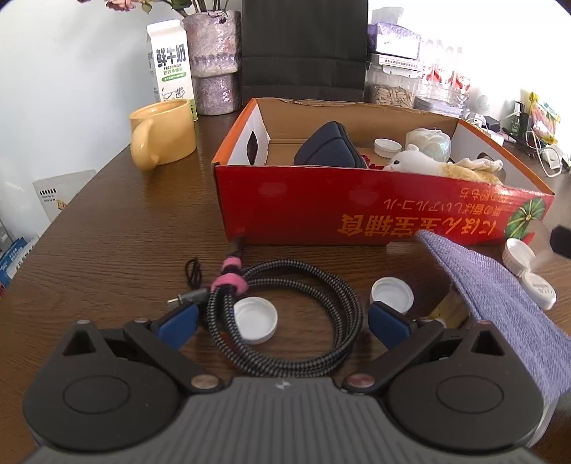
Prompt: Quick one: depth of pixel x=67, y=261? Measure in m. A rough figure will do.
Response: 0.20 m.

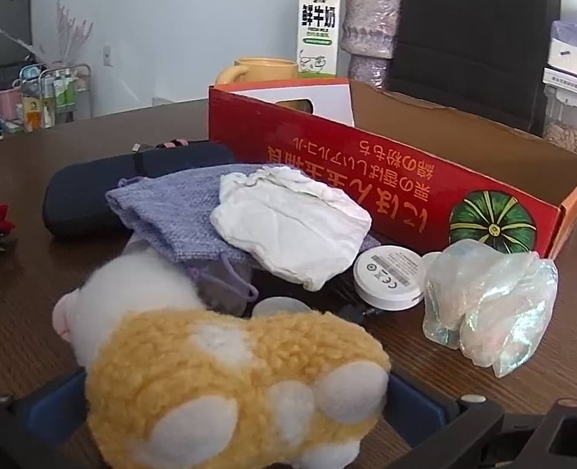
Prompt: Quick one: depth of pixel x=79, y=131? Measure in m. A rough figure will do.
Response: 0.52 m.

